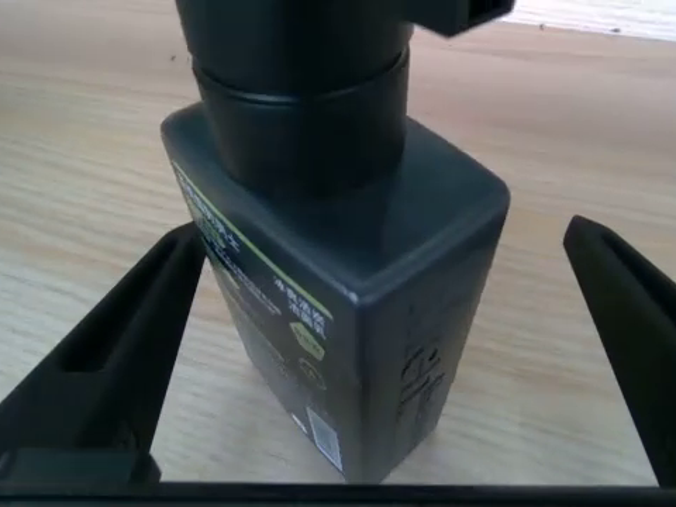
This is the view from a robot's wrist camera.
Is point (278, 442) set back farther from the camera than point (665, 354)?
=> Yes.
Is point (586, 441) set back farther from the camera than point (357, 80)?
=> Yes.
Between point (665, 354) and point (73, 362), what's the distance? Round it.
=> 10 centimeters.
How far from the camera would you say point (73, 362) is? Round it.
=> 8 centimeters.
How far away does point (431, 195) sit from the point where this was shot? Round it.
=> 8 centimeters.
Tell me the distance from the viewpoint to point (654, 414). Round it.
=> 8 centimeters.
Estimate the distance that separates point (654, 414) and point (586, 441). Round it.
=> 8 centimeters.
